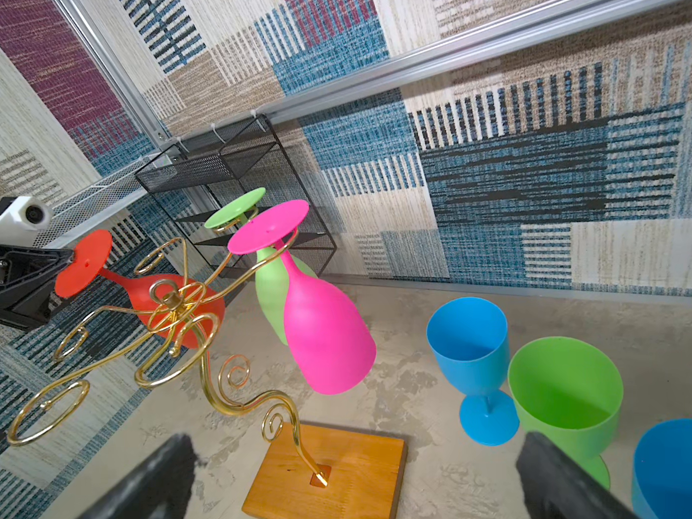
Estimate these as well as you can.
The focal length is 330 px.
How far does the spot at pixel (495, 12) sit from the spot at pixel (453, 247) (cm)? Tell me briefly.

Estimated: 35.2 centimetres.

How far does the camera sit from the spot at pixel (495, 12) (cm)? Answer in a sentence.

I'd estimate 39.0 centimetres.

Is the spot at pixel (561, 299) or the spot at pixel (453, 247) the nearer one? Tell me briefly.

Closer: the spot at pixel (561, 299)

Assess if the spot at pixel (67, 106) is at a larger distance from the camera than the spot at pixel (500, 467). Answer yes or no.

Yes

Can you tell how far the spot at pixel (339, 75) is from the camera (cm)? Answer in a sentence.

It's roughly 53.5 centimetres from the lens.

Distance of the spot at pixel (47, 344) from the lens (cm)? Answer in a sentence.

I'd estimate 70.3 centimetres.

